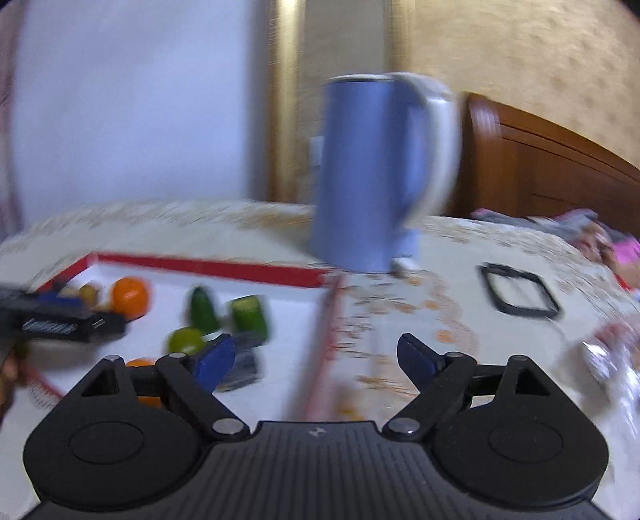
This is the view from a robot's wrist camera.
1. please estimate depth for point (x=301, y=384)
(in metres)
That's 0.195 metres.
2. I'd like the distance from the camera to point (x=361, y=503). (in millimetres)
Around 36 millimetres.
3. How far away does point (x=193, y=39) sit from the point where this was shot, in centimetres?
About 71.3 centimetres from the camera.
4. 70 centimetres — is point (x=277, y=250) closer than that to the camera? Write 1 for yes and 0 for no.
1
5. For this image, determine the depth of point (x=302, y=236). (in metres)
It's about 0.456 metres away.
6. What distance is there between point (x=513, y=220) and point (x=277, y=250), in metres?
About 0.820 metres.
